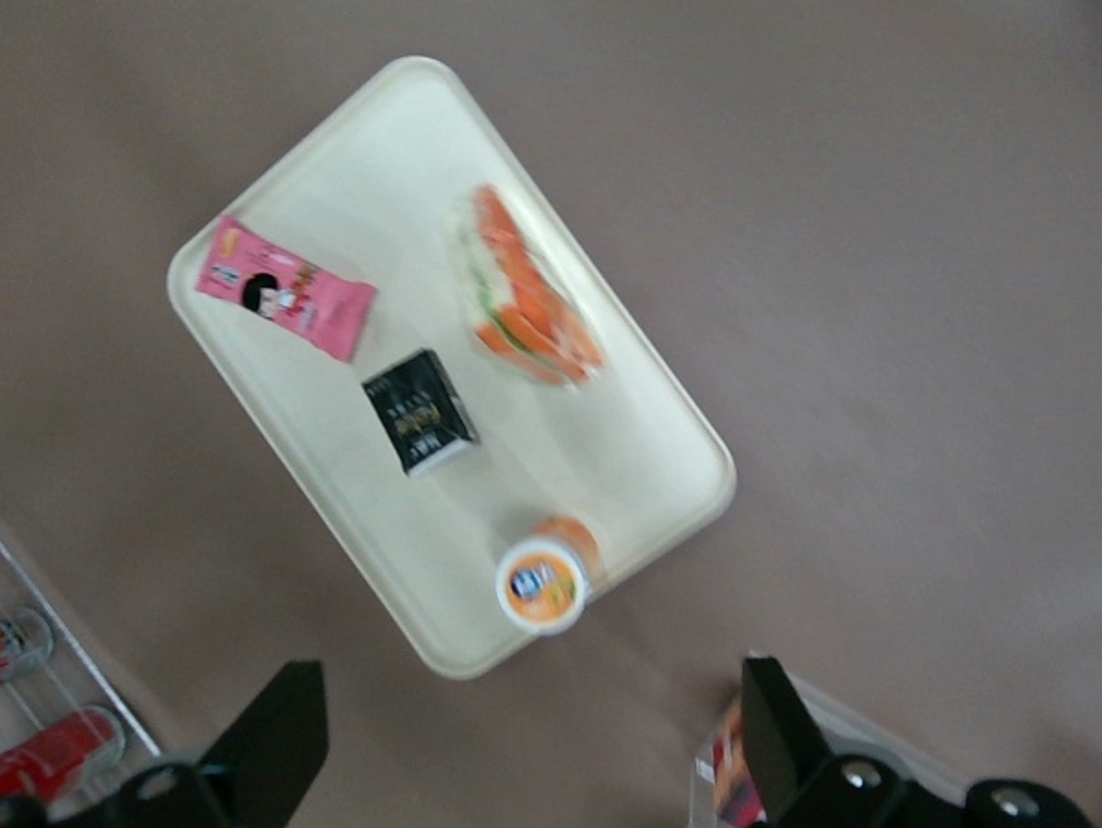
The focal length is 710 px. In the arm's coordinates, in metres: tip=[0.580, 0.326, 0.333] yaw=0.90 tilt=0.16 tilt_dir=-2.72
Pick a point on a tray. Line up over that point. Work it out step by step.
Tray: at (620, 452)
Where the gripper would land: (646, 471)
Error right in the picture ≈ -0.018 m
Error up in the picture ≈ 0.013 m
Picture right, in the arm's axes = (cos(yaw), sin(yaw)) = (cos(0.90), sin(0.90)) = (0.622, 0.783)
Picture up, in the arm's axes = (-sin(yaw), cos(yaw)) = (-0.783, 0.622)
Move = error right × picture right + error up × picture up = -0.018 × (0.622, 0.783) + 0.013 × (-0.783, 0.622) = (-0.021, -0.006) m
Goal = tip + move = (0.580, 0.326) + (-0.021, -0.006) = (0.559, 0.320) m
Distance to move = √((-0.021)² + (-0.006)²) = 0.022 m
Lined up before moving (within 0.02 m)? 0.022 ≥ 0.02, so no
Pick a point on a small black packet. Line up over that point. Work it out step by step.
Small black packet: at (415, 401)
Where the gripper would land: (646, 471)
Error right in the picture ≈ -0.153 m
Error up in the picture ≈ 0.052 m
Picture right, in the arm's axes = (cos(yaw), sin(yaw)) = (cos(0.90), sin(0.90)) = (0.622, 0.783)
Picture up, in the arm's axes = (-sin(yaw), cos(yaw)) = (-0.783, 0.622)
Move = error right × picture right + error up × picture up = -0.153 × (0.622, 0.783) + 0.052 × (-0.783, 0.622) = (-0.136, -0.087) m
Goal = tip + move = (0.580, 0.326) + (-0.136, -0.087) = (0.444, 0.239) m
Distance to move = √((-0.136)² + (-0.087)²) = 0.161 m
Lined up before moving (within 0.02 m)? 0.161 ≥ 0.02, so no
